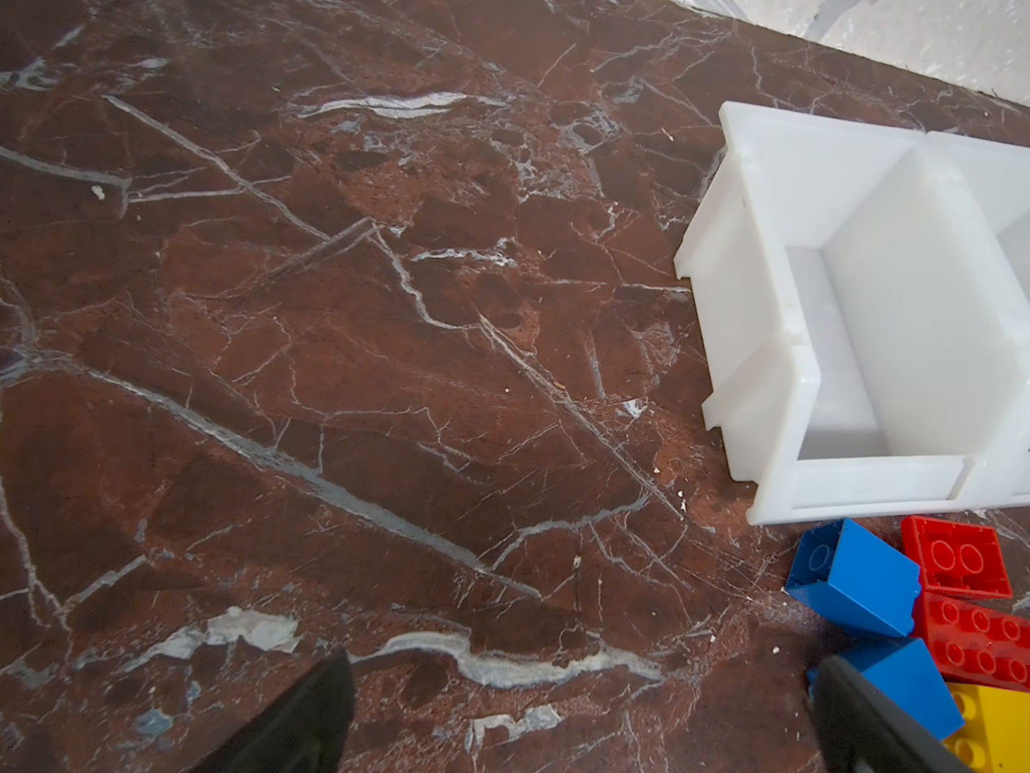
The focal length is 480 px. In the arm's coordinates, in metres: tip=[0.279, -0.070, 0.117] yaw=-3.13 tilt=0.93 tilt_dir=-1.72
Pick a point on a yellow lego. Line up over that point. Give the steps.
Yellow lego: at (1008, 742)
Where the gripper would land: (517, 674)
Offset right in the image ≈ 0.195 m
Offset up in the image ≈ -0.025 m
Image right, in the arm's axes = (cos(yaw), sin(yaw)) = (cos(-3.13), sin(-3.13)) = (-1.000, -0.012)
Image up, in the arm's axes = (-sin(yaw), cos(yaw)) = (0.012, -1.000)
Move = offset right * image right + offset up * image up = 0.195 * (-1.000, -0.012) + (-0.025) * (0.012, -1.000) = (-0.195, 0.023) m
New position = tip + move = (0.279, -0.070) + (-0.195, 0.023) = (0.084, -0.047) m
Distance to move = sqrt((-0.195)^2 + 0.023^2) = 0.196 m
Already lined up (within 0.02 m)? 0.196 >= 0.02, so no
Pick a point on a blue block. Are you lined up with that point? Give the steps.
Blue block: at (853, 578)
Where the gripper would land: (517, 674)
Offset right in the image ≈ 0.138 m
Offset up in the image ≈ 0.032 m
Image right, in the arm's axes = (cos(yaw), sin(yaw)) = (cos(-3.13), sin(-3.13)) = (-1.000, -0.012)
Image up, in the arm's axes = (-sin(yaw), cos(yaw)) = (0.012, -1.000)
Move = offset right * image right + offset up * image up = 0.138 * (-1.000, -0.012) + 0.032 * (0.012, -1.000) = (-0.138, -0.034) m
New position = tip + move = (0.279, -0.070) + (-0.138, -0.034) = (0.141, -0.104) m
Distance to move = sqrt((-0.138)^2 + (-0.034)^2) = 0.142 m
Lined up (within 0.02 m)? 0.142 >= 0.02, so no
